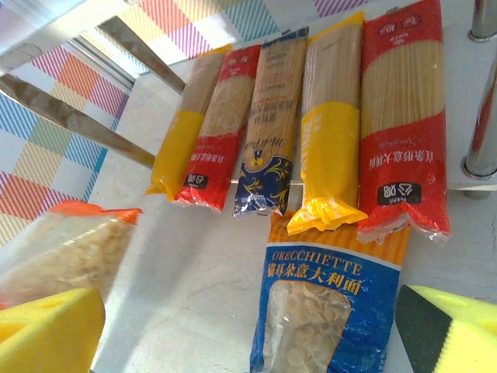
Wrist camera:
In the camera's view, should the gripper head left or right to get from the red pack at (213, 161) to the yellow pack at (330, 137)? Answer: right
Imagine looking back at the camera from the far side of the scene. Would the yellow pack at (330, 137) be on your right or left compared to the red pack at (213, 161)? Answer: left
